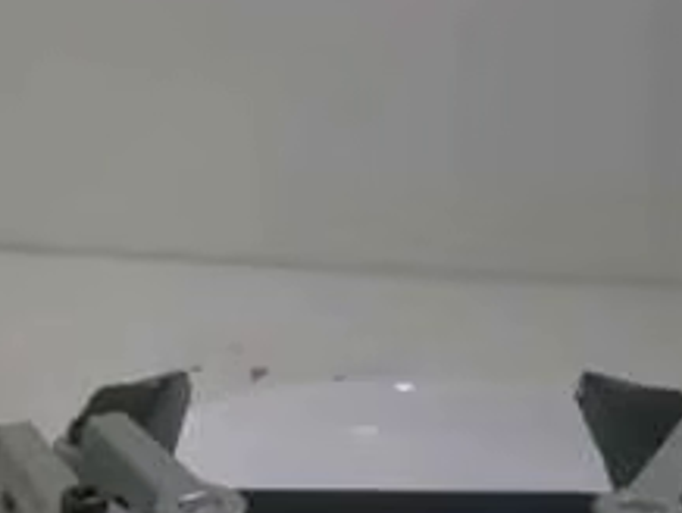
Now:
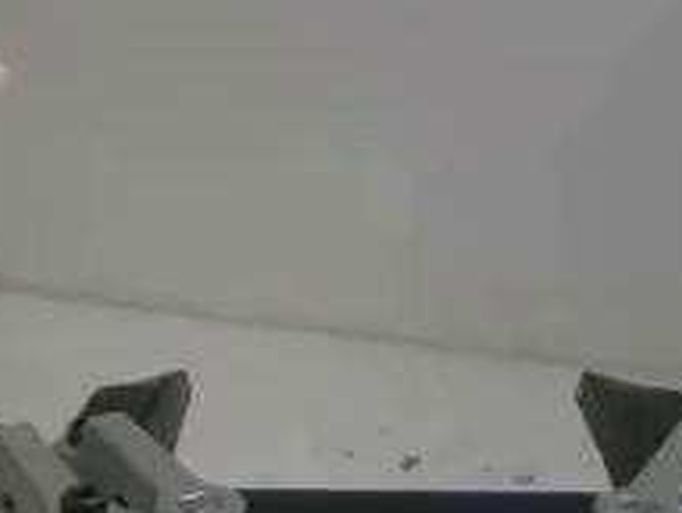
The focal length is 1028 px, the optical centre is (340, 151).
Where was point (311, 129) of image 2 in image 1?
[159, 54]
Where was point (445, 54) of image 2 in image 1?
out of view
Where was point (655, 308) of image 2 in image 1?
[514, 214]
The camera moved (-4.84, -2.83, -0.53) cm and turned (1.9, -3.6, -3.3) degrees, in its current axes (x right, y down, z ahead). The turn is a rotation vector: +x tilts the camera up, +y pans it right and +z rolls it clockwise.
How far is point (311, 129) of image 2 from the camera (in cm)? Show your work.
In image 1: (159, 54)
Lens distortion: small
With the camera's turn undone = (159, 54) rotated by (-1.9, 3.6, 3.3) degrees = (230, 81)
Shift in x = 230 - 311 = -81 px
Pixels from centre = 230 - 340 = -110 px
Depth = (focal length * move right - pixels from centre * move ahead) / shift = (1028 * (-4.84) - (-110) * (-0.53)) / (-81) = (-4975.52 - 58.3) / (-81) = -5033.82 / (-81) = 62.1 cm
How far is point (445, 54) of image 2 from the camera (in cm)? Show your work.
In image 1: out of view, so can't triangulate
Depth ~ 59.6 cm
